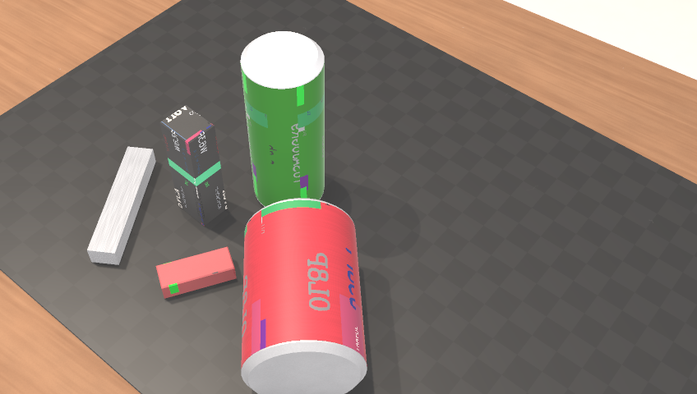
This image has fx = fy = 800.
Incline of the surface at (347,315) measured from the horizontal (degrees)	45
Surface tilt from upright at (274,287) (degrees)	65
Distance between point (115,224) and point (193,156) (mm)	87
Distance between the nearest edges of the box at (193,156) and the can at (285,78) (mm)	23
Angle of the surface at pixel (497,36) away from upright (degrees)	90
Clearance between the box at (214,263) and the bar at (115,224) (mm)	31
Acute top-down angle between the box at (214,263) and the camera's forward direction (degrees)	69
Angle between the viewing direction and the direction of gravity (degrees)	39
